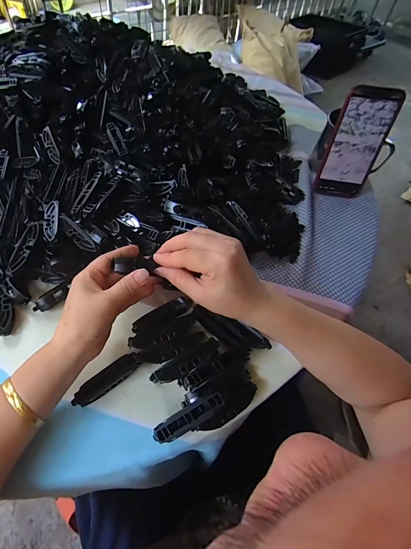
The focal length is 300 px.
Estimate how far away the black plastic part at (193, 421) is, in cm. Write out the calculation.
Opposite edges: (155, 440), (222, 397)
Physical size parallel to the image plane ≈ 7.9 cm
Size in pixels = √((222 − 155)² + (440 − 397)²) = 80 px
Distance = focal length × physical size ÷ size in pixels = 300 × 7.9 ÷ 80 = 29.6 cm
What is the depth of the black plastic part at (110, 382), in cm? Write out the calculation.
Opposite edges: (72, 405), (137, 357)
Physical size parallel to the image plane ≈ 8.7 cm
Size in pixels = √((137 − 72)² + (405 − 357)²) = 81 px
Distance = focal length × physical size ÷ size in pixels = 300 × 8.7 ÷ 81 = 32.2 cm
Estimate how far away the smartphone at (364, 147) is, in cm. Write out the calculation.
Opposite edges: (384, 87), (341, 196)
Physical size parallel to the image plane ≈ 18.2 cm
Size in pixels = √((384 − 341)² + (196 − 87)²) = 117 px
Distance = focal length × physical size ÷ size in pixels = 300 × 18.2 ÷ 117 = 46.7 cm
